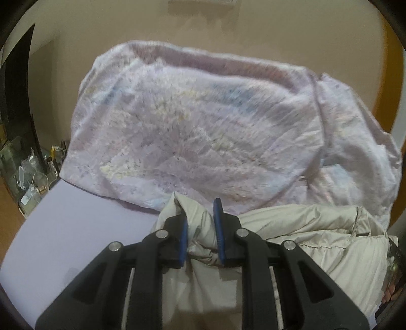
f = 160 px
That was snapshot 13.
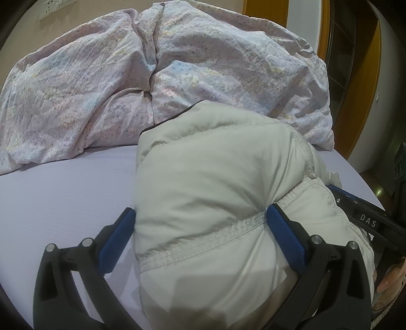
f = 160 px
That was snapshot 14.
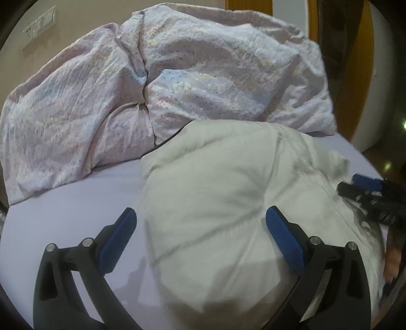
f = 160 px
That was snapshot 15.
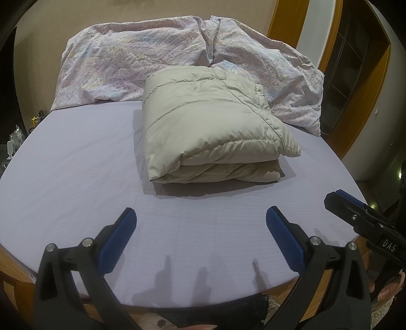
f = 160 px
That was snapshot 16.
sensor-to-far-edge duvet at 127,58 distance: 0.36 m.
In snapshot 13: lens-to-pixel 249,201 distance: 0.26 m.
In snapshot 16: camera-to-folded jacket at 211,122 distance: 0.21 m.
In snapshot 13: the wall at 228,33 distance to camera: 0.25 m.
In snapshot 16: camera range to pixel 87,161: 0.24 m.
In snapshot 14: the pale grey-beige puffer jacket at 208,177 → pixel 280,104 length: 0.33 m.
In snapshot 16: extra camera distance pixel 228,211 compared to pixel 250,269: 0.06 m.
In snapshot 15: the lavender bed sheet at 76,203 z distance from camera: 0.20 m.
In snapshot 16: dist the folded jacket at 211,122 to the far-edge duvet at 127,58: 0.40 m.
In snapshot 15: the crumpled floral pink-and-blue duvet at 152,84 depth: 0.28 m.
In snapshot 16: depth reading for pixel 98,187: 0.21 m.
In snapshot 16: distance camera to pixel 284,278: 0.16 m.
